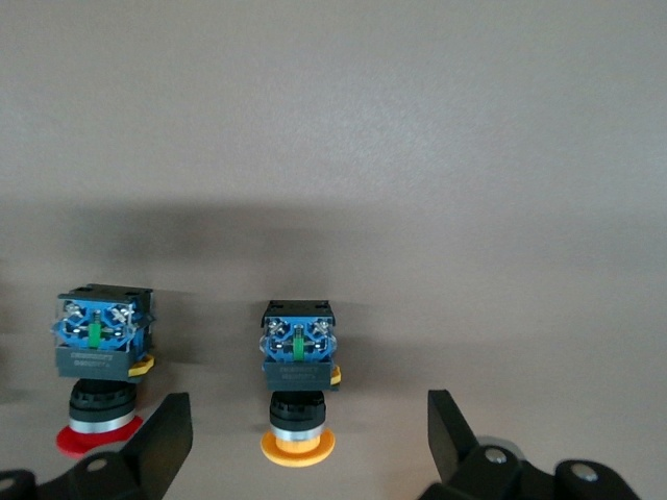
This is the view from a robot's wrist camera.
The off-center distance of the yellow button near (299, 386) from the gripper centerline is 7mm to the left.
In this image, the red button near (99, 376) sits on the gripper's left.
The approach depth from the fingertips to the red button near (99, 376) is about 25mm.
